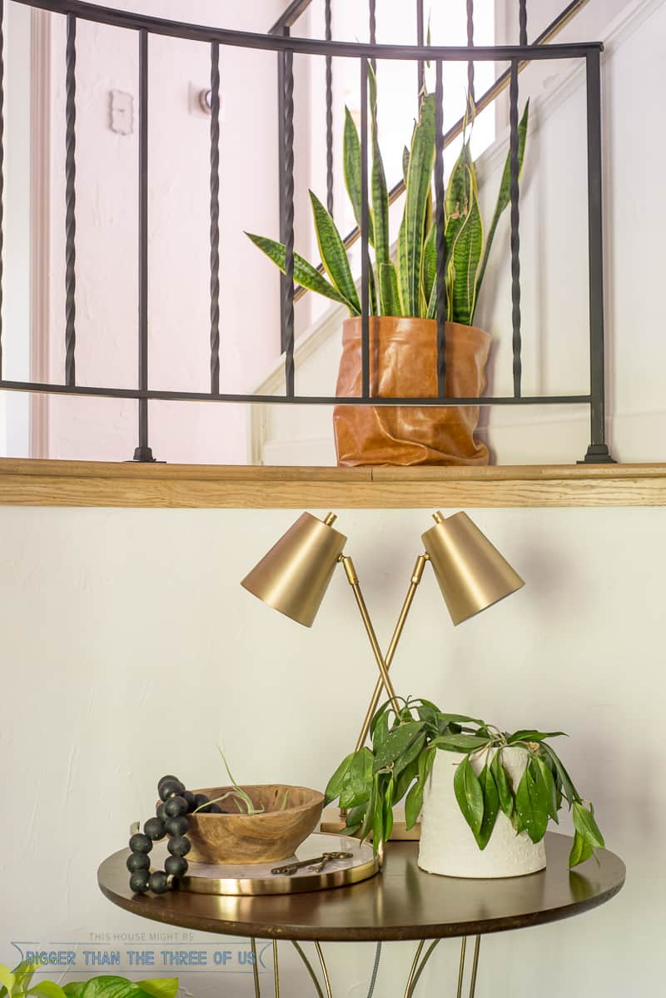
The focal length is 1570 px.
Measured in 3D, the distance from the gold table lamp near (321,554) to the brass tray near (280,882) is 44 cm.
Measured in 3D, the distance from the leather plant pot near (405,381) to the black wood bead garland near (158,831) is 97 cm.
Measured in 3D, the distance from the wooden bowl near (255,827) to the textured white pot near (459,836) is 25 cm.
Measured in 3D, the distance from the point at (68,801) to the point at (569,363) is 112 cm.
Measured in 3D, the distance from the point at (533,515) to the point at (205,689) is 56 cm.
